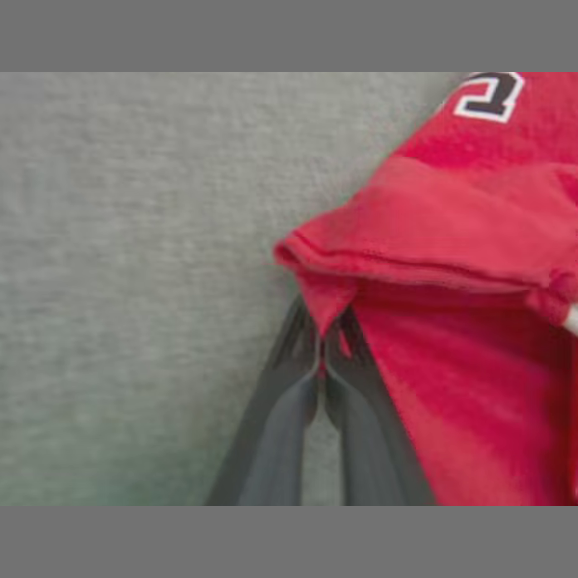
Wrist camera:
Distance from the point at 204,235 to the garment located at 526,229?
The distance is about 3.2 inches.

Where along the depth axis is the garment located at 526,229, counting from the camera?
The camera is 3.9 inches from the garment located at 526,229.

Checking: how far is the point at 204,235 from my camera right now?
Looks like 4.0 inches.

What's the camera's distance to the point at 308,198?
Its depth is about 4.5 inches.

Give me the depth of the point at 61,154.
Around 3.8 inches.

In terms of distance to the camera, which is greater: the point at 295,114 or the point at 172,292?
Farther: the point at 295,114

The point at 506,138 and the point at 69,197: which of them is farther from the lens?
the point at 506,138

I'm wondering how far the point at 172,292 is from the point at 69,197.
They're about 1.2 inches apart.

